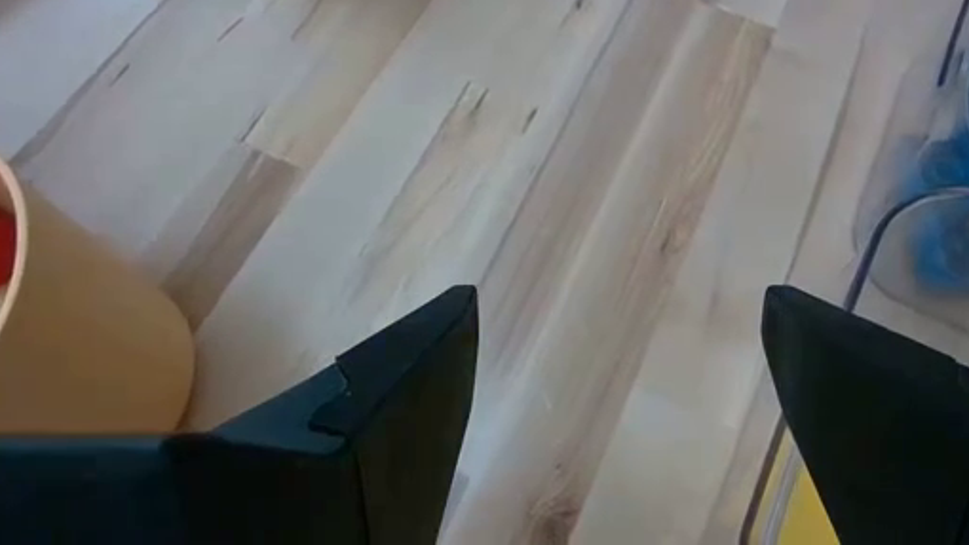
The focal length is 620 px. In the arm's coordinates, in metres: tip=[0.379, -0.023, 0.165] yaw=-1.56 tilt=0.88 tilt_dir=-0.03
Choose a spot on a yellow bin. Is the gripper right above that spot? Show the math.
Yellow bin: at (69, 344)
Going straight down, the gripper lands at: (567, 455)
Offset right in the picture ≈ -0.133 m
Offset up in the picture ≈ 0.009 m
Picture right, in the arm's axes = (cos(yaw), sin(yaw)) = (cos(-1.56), sin(-1.56)) = (0.011, -1.000)
Picture up, in the arm's axes = (-sin(yaw), cos(yaw)) = (1.000, 0.011)
Move = offset right * picture right + offset up * picture up = -0.133 * (0.011, -1.000) + 0.009 * (1.000, 0.011) = (0.008, 0.133) m
Goal = tip + move = (0.379, -0.023) + (0.008, 0.133) = (0.387, 0.110) m
Length of the move = sqrt(0.008^2 + 0.133^2) = 0.133 m
Lined up (within 0.02 m)? 0.133 >= 0.02, so no
